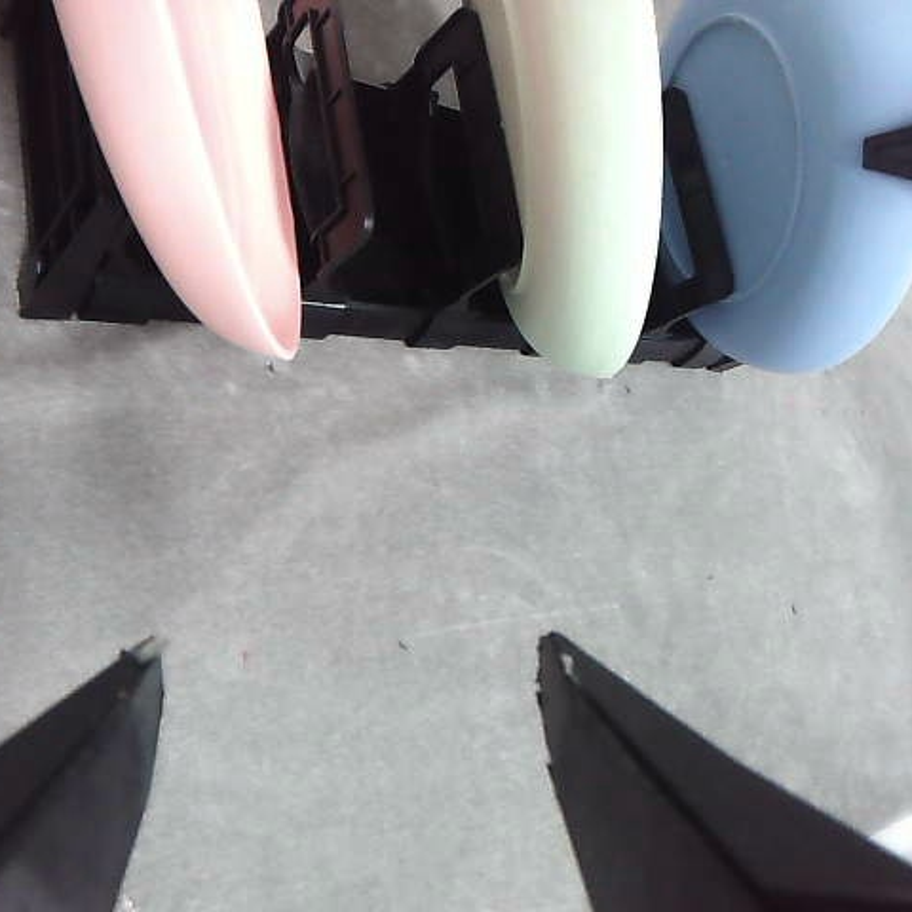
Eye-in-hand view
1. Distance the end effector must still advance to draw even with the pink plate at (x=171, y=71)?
77 millimeters ahead.
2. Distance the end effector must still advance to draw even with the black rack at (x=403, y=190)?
281 millimeters ahead.
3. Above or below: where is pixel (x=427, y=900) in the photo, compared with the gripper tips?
In the photo, pixel (x=427, y=900) is below the gripper tips.
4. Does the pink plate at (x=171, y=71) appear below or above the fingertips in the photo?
In the photo, the pink plate at (x=171, y=71) is above the fingertips.
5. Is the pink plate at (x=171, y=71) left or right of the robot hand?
Easy: left.
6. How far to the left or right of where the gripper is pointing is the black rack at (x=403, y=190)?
From here, 21 millimeters right.
